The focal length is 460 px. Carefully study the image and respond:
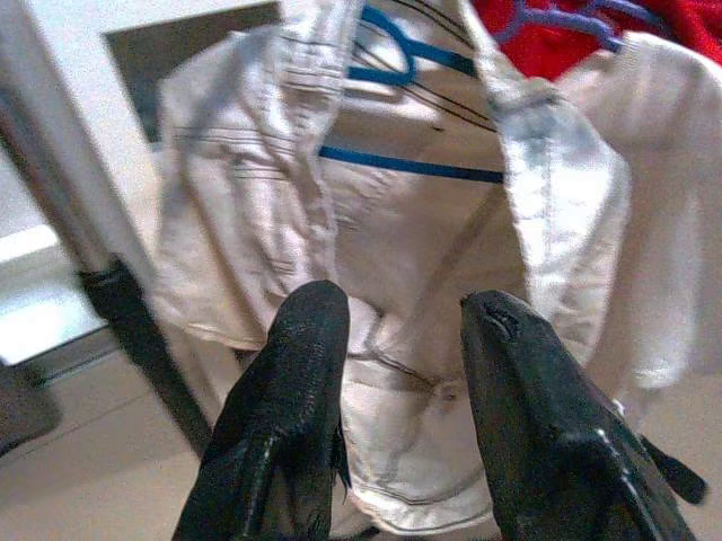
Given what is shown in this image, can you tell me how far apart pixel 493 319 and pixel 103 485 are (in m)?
0.996

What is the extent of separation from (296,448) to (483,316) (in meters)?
0.041

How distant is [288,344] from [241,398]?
0.44 inches

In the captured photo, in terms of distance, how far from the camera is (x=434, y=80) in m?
0.269

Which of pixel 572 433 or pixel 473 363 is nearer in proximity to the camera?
pixel 572 433

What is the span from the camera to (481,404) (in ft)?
0.279

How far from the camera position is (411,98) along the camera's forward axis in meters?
0.271

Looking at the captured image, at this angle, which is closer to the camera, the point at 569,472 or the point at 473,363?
the point at 569,472

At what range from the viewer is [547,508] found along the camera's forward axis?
63 mm

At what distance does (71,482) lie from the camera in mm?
849

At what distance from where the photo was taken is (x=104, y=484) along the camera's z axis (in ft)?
2.775

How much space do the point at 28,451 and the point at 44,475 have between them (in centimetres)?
6.0

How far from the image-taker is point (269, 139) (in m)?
0.264

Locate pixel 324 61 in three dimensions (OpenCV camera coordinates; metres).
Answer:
(-0.021, -0.111, 0.242)

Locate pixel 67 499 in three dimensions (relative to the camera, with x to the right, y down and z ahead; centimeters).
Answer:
(-54.4, 41.9, 83.7)

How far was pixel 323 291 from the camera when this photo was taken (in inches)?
3.71

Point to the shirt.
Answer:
(395,225)
